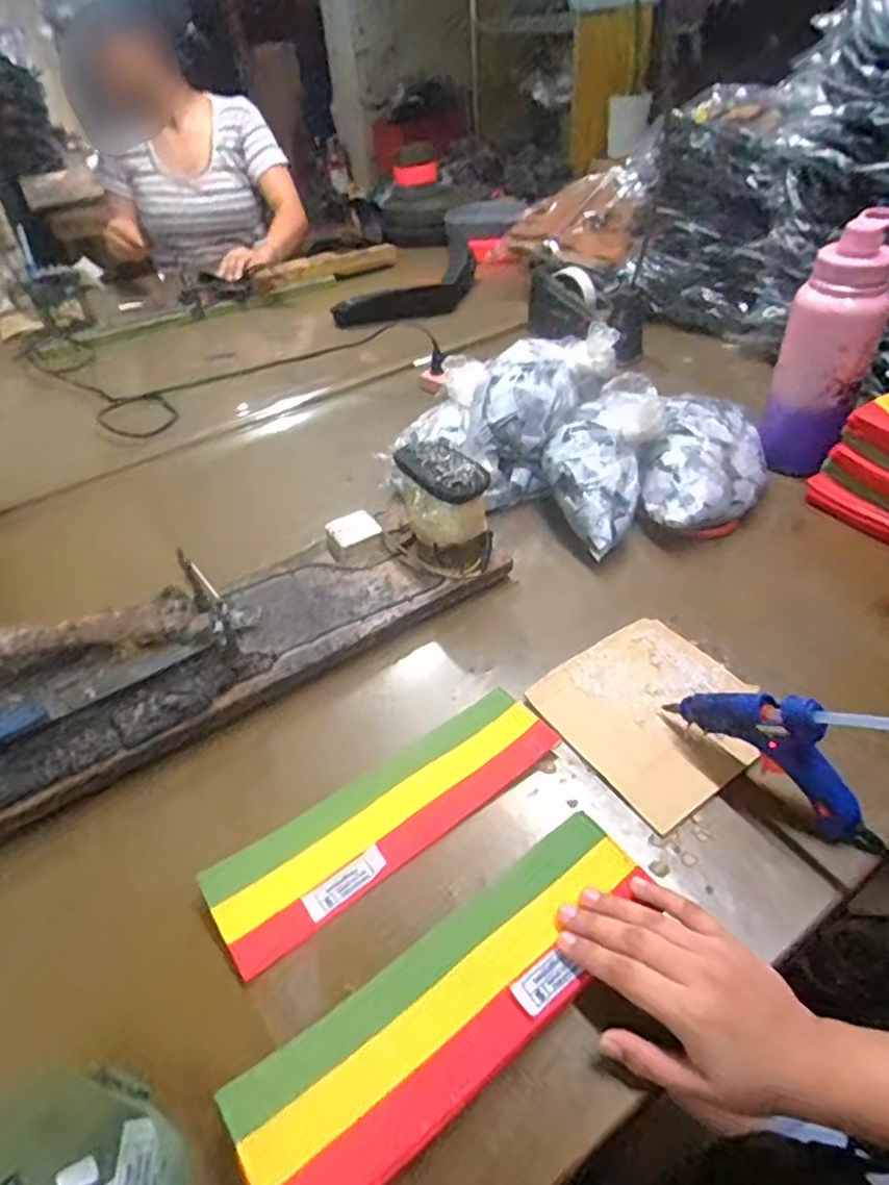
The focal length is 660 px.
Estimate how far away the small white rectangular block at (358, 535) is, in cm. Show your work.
Edges: (325, 538), (384, 538)
True span: about 6.1 cm
Span in the image = 384 - 325 = 59 px
Depth = focal length * true span / span in the image = 660 * 6.1 / 59 = 68.2 cm
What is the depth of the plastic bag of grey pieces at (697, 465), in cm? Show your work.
Edges: (612, 428), (757, 428)
True span: about 15.9 cm
Span in the image = 757 - 612 = 145 px
Depth = focal length * true span / span in the image = 660 * 15.9 / 145 = 72.4 cm
